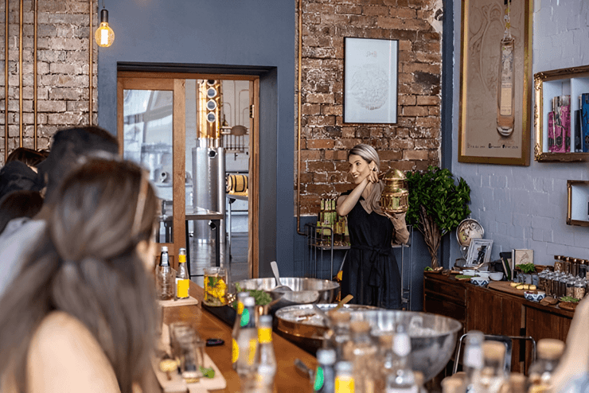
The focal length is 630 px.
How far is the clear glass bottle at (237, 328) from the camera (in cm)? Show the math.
Opposite edges: (246, 291), (232, 368)
Actual size ≈ 24.6 cm
Size in pixels = √((246 - 232)² + (368 - 291)²) = 78 px
Distance = focal length × actual size / size in pixels = 630 × 24.6 / 78 = 198.7 cm
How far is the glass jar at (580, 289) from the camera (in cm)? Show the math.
Opposite edges: (580, 278), (578, 299)
Actual size ≈ 12.2 cm
Size in pixels = √((580 - 578)² + (299 - 278)²) = 21 px
Distance = focal length × actual size / size in pixels = 630 × 12.2 / 21 = 366.0 cm
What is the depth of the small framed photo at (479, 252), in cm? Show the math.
Opposite edges: (477, 238), (477, 267)
Actual size ≈ 22.1 cm
Size in pixels = 267 - 238 = 29 px
Distance = focal length × actual size / size in pixels = 630 × 22.1 / 29 = 480.1 cm
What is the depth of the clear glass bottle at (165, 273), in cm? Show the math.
Opposite edges: (163, 246), (167, 299)
Actual size ≈ 27.5 cm
Size in pixels = √((167 - 163)² + (299 - 246)²) = 53 px
Distance = focal length × actual size / size in pixels = 630 × 27.5 / 53 = 326.9 cm
